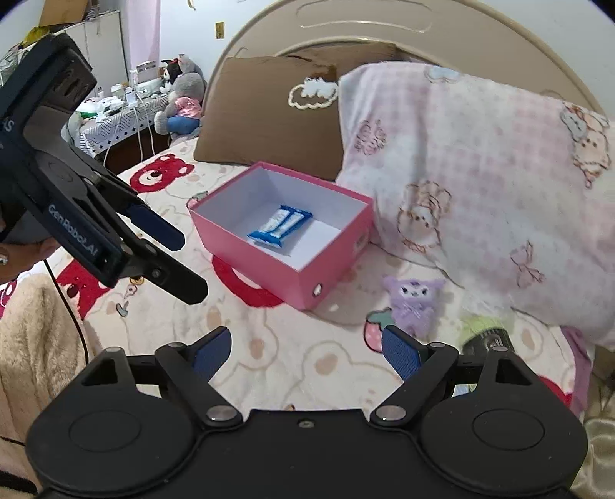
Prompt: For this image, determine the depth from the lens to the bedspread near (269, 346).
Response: About 42.3 cm.

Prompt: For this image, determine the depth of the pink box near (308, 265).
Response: About 39.1 cm.

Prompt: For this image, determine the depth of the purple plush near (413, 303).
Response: About 41.2 cm.

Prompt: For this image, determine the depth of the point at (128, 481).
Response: About 3.2 cm.

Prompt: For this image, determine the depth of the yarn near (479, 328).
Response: About 34.6 cm.

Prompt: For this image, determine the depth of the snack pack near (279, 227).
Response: About 57.8 cm.

